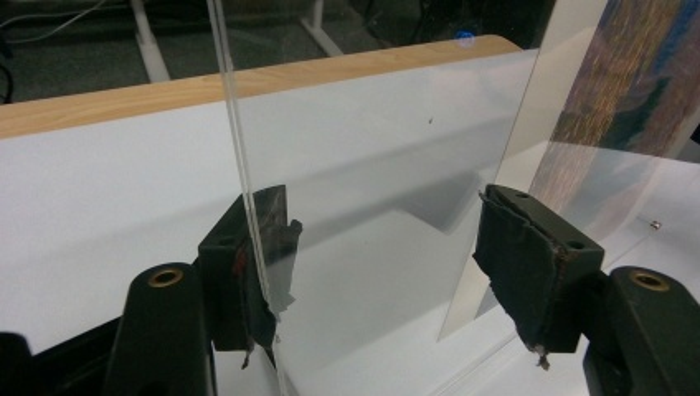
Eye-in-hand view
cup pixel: Not visible
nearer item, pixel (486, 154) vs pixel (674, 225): pixel (486, 154)
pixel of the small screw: (654, 223)
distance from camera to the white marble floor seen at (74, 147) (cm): Not found
